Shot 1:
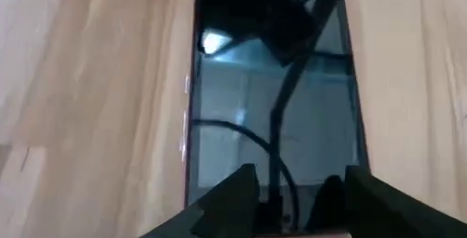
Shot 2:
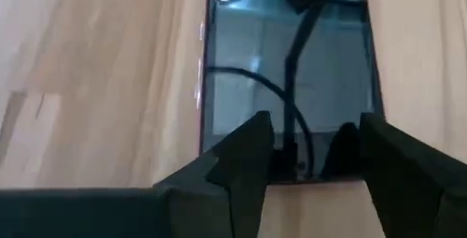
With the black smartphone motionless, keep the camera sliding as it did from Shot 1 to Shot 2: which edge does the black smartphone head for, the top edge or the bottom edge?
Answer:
The top edge
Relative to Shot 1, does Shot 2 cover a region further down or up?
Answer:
Down
